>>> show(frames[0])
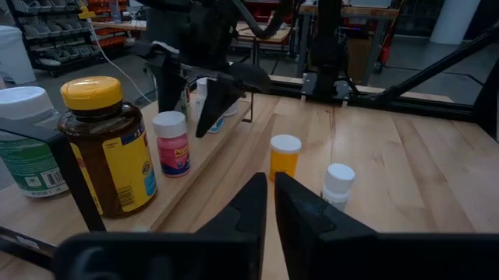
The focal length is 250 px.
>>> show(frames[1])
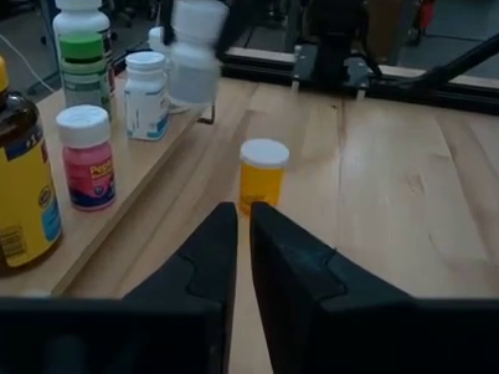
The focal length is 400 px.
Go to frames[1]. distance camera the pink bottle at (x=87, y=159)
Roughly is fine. About 301 mm.
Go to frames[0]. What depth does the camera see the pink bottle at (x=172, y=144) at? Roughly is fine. About 300 mm.
